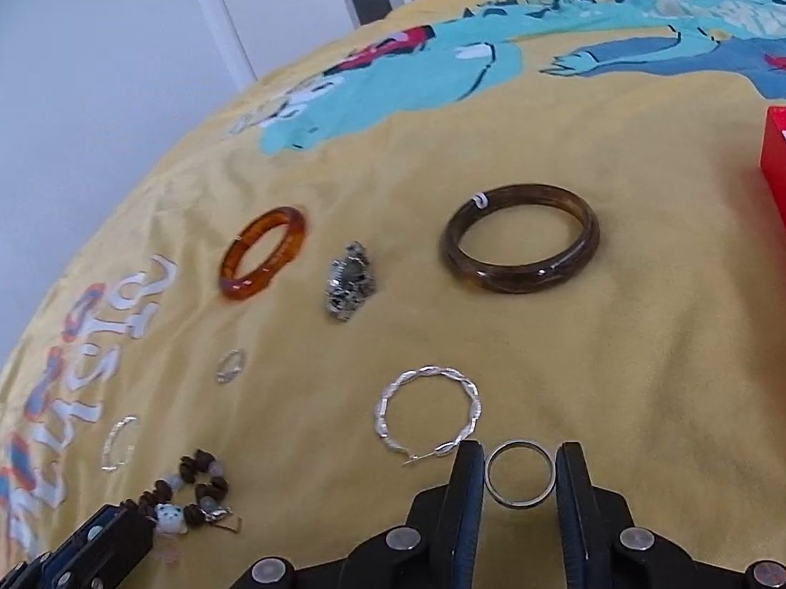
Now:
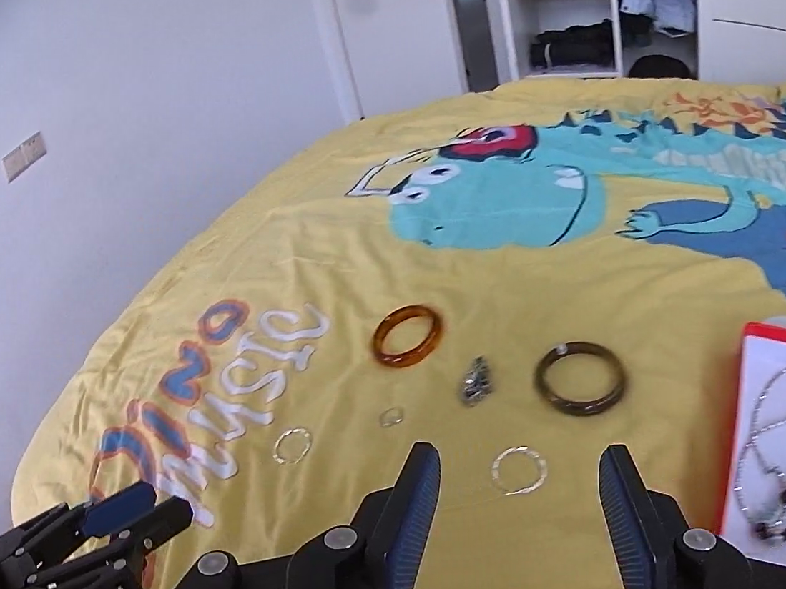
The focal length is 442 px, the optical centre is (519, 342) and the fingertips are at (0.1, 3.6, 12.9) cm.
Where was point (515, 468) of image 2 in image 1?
[419, 408]
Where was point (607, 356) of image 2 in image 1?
[559, 198]
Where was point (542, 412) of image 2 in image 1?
[461, 300]
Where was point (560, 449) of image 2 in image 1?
[500, 354]
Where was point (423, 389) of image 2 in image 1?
[272, 313]
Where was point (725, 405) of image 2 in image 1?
[775, 231]
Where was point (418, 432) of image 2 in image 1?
[261, 379]
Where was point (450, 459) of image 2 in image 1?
[308, 414]
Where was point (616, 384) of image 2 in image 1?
[583, 230]
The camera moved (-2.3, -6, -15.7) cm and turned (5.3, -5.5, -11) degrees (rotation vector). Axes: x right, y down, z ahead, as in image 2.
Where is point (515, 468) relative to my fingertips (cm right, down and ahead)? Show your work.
Same point in image 1: (419, 408)
Lens distortion: small
Without the rotation = (419, 408) rotated by (-5.3, 5.5, 11) degrees = (447, 432)
Shift in x = 447 - 515 = -68 px
Pixels from centre = 447 - 519 = -72 px
Depth = (focal length * move right - pixels from centre * move ahead) / shift = (442 * (-2.3) - (-72) * (-15.7)) / (-68) = (-1016.6 - 1130.4) / (-68) = -2147 / (-68) = 31.6 cm
Right of the camera: about -0.2 cm
Down from the camera: about 9.2 cm
From the fingertips = (right, down, depth) - fingertips = (-0.2, 9.2, 31.6) - (0.1, 3.6, 12.9) = (-0.3, 5.6, 18.7) cm
If I closed now, would that point be between the fingertips? no
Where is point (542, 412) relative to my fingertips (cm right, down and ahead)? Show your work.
Same point in image 1: (461, 300)
Lens distortion: small
Without the rotation = (461, 300) rotated by (-5.3, 5.5, 11) degrees = (509, 335)
Shift in y = 335 - 412 = -77 px
Pixels from centre = 335 - 342 = -7 px
Depth = (focal length * move down - pixels from centre * move ahead) / shift = (442 * (-6) - (-7) * (-15.7)) / (-77) = (-2652 - 109.9) / (-77) = -2761.9 / (-77) = 35.9 cm
Right of the camera = (x - centre x) * depth / focal length = (542 - 519) * 35.9 / 442 = 1.9 cm
Down from the camera = (y - centre y) * depth / focal length = (412 - 342) * 35.9 / 442 = 5.7 cm
From the fingertips = (right, down, depth) - fingertips = (1.9, 5.7, 35.9) - (0.1, 3.6, 12.9) = (1.8, 2.1, 23.0) cm
If I closed now, would that point be between the fingertips? no
